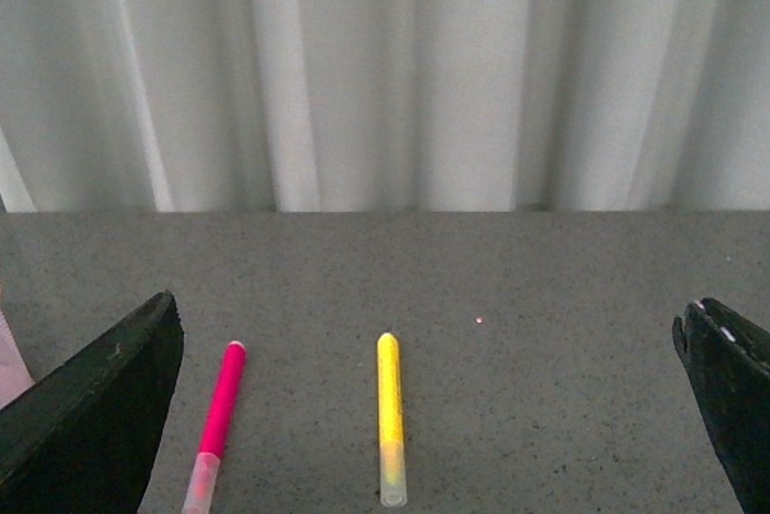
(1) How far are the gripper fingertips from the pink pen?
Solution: 36.6 cm
